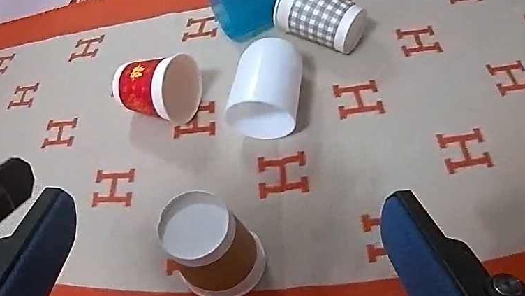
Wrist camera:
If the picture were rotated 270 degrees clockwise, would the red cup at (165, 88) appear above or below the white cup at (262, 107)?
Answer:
Below.
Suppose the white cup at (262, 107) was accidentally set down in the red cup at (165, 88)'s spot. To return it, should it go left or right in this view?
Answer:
Right.
